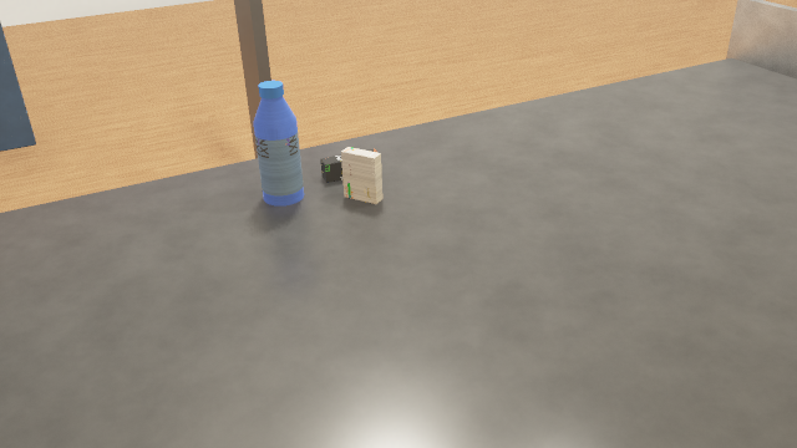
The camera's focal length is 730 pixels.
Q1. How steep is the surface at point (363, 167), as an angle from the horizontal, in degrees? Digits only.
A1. 90

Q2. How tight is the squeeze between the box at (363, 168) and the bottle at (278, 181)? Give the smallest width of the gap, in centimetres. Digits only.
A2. 5.4

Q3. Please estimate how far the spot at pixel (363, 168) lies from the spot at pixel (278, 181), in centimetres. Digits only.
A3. 10.9

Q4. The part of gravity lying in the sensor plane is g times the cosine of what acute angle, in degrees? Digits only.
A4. 30

